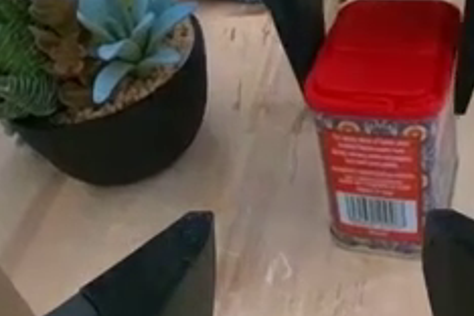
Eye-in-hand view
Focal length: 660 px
### If this image were mirrored top-to-bottom, would the potted succulent then be to the left or right of the red lid?
A) left
B) right
A

### Which way in the image should the red lid be dragged so it ends up nearer the potted succulent, left or right?
A) right
B) left
B

